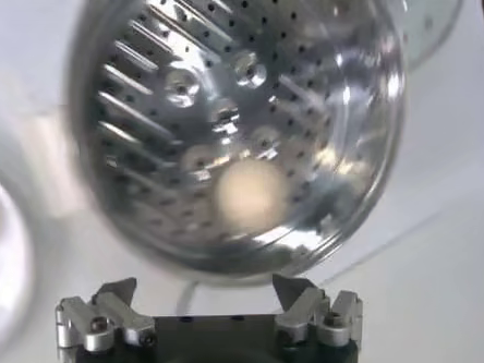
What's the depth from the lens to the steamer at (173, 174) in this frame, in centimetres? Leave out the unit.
35.8
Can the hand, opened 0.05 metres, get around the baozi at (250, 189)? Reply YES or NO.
NO
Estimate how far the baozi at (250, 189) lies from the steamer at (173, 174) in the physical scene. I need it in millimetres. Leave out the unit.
76
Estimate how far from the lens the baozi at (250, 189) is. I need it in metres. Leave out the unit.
0.347
